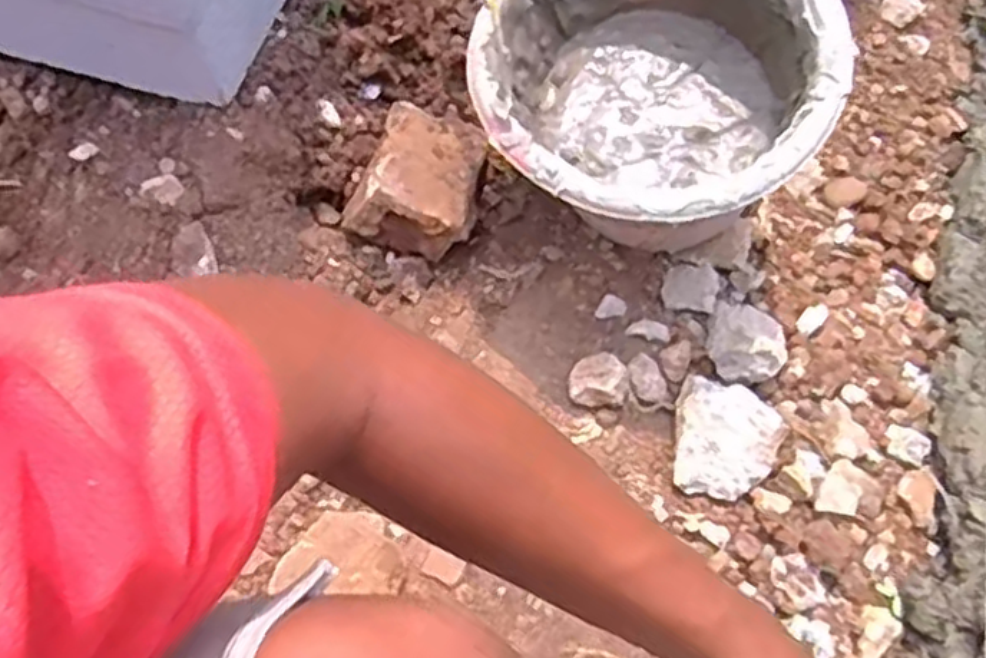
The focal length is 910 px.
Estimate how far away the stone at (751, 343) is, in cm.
76.9
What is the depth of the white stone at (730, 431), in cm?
74.0
